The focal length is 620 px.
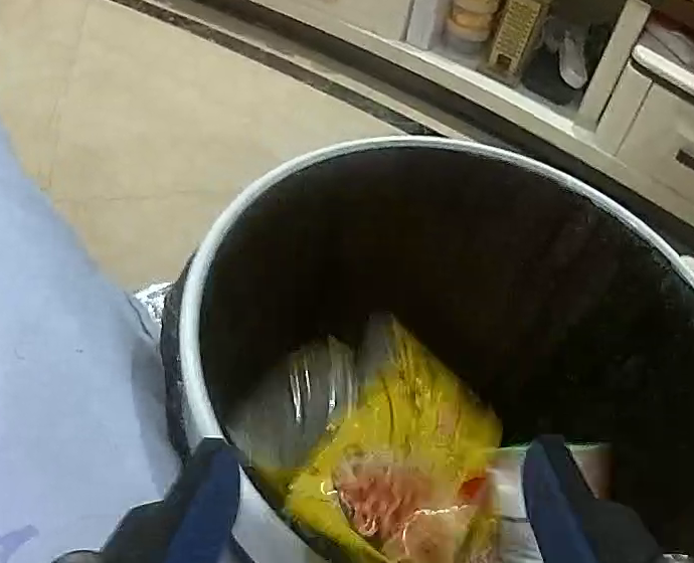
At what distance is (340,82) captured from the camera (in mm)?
1230

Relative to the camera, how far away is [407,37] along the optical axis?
44.95 inches

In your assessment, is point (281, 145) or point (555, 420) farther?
point (281, 145)

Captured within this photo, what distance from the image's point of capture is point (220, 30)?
1.302 m

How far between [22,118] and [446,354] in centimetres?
104.9

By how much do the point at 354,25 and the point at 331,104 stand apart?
0.571 ft

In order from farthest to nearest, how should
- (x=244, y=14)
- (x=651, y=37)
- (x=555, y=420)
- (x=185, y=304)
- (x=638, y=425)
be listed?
(x=244, y=14)
(x=651, y=37)
(x=555, y=420)
(x=638, y=425)
(x=185, y=304)

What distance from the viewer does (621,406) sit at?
0.837ft

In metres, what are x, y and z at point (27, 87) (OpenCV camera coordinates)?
(-0.653, -0.394, 1.103)

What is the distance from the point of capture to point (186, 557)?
0.089m

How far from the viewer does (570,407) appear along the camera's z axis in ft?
0.923

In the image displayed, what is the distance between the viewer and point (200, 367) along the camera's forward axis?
15.9 centimetres

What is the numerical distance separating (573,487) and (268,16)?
4.509ft

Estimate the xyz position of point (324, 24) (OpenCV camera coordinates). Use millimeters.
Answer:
(-50, -530, 1207)

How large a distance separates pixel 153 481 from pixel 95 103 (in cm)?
110.6

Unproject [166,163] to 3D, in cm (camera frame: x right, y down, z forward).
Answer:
(-30.8, -20.1, 101.5)

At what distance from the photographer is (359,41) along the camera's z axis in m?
1.184

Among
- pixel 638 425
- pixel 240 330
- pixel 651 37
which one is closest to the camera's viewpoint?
pixel 240 330

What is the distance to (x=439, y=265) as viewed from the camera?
28.8cm

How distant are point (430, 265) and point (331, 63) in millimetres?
1076

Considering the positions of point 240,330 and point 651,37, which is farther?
point 651,37

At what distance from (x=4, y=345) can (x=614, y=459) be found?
247mm

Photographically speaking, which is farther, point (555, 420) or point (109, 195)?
point (109, 195)
